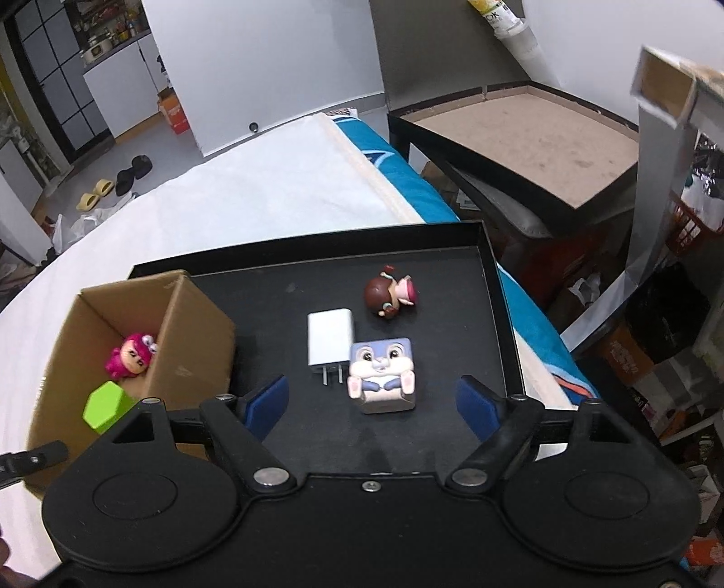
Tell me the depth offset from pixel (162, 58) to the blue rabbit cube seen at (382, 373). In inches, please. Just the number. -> -26.5
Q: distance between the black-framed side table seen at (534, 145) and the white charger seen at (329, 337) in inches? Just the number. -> 17.6
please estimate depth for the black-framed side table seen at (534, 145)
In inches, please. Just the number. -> 18.1
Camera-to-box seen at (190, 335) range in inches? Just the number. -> 8.4
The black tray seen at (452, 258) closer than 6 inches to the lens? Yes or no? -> no
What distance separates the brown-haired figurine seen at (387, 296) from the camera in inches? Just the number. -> 10.9
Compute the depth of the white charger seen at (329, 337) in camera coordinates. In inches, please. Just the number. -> 10.6
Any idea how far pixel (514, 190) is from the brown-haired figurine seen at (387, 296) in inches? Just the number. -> 8.9
